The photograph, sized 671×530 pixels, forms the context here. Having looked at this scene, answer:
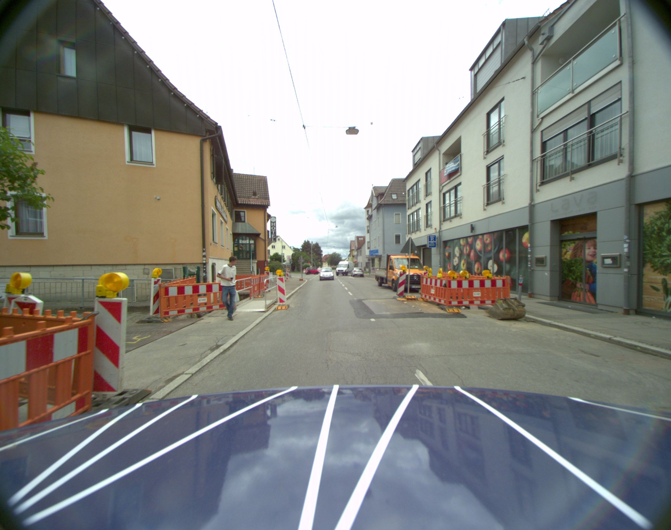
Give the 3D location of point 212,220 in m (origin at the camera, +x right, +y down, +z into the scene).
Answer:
(-6.00, -2.27, 11.34)

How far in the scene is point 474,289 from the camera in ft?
26.2

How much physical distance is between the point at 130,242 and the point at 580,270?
1623 centimetres

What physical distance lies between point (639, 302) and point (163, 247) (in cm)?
1523

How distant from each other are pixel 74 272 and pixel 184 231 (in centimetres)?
366

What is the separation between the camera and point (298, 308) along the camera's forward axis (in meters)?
9.89

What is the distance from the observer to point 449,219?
16653mm

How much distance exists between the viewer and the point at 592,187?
7.48 meters

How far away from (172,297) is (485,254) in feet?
47.7

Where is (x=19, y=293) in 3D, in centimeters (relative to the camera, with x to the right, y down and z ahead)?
(-1041, 86, 773)

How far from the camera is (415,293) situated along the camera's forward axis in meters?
14.4

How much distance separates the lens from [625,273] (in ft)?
21.4

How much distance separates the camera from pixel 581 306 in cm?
832

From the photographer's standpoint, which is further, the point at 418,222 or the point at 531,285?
the point at 418,222

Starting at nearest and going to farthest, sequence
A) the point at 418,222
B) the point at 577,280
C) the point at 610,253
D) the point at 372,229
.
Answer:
the point at 610,253, the point at 577,280, the point at 418,222, the point at 372,229

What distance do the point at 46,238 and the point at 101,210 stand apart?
5.85 feet

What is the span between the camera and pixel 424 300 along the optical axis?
385 inches

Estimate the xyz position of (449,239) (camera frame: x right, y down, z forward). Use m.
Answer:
(8.03, -1.98, 16.78)

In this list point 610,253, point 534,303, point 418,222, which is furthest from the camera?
point 418,222

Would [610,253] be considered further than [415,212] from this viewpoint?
No

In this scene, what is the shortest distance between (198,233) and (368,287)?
12.1m

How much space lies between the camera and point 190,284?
8.43 metres

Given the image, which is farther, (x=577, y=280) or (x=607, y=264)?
(x=577, y=280)
